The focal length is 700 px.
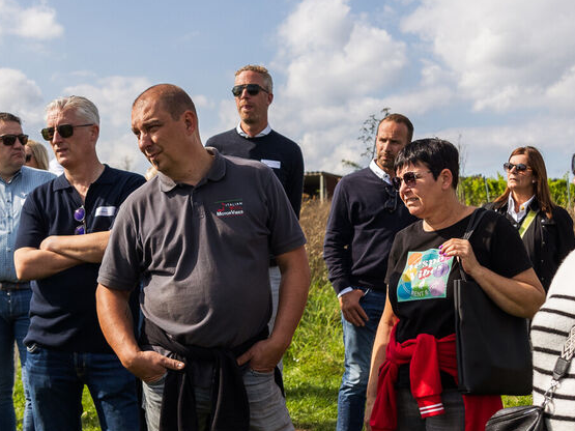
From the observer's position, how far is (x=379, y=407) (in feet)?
9.94

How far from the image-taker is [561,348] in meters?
2.22

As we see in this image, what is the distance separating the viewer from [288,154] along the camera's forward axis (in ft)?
16.8

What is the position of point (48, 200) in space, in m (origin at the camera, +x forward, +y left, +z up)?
(3.76, 1.29, 0.08)

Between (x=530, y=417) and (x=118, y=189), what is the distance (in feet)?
7.83

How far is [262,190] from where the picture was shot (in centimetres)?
307

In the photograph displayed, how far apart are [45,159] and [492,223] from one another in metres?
4.60

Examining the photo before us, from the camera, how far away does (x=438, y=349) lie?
117 inches

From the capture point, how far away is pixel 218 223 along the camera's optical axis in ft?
9.65

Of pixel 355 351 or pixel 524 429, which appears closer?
pixel 524 429

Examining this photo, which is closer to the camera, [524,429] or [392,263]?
[524,429]

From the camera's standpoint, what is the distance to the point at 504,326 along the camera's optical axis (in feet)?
9.52

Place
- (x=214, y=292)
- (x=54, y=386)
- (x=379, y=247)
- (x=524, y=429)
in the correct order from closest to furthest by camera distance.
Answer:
(x=524, y=429) → (x=214, y=292) → (x=54, y=386) → (x=379, y=247)

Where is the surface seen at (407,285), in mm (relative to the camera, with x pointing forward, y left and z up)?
(3095, -525, -306)

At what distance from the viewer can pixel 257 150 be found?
502 centimetres

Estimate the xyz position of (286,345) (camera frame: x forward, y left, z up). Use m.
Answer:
(2.92, 0.01, -0.54)

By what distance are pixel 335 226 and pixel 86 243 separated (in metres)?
1.96

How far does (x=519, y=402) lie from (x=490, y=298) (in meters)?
4.32

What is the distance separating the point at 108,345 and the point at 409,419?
5.04 feet

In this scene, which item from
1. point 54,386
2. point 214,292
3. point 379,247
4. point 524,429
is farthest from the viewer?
point 379,247

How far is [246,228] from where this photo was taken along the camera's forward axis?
296 centimetres

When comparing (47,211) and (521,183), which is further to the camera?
(521,183)

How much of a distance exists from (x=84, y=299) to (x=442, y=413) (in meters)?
1.82
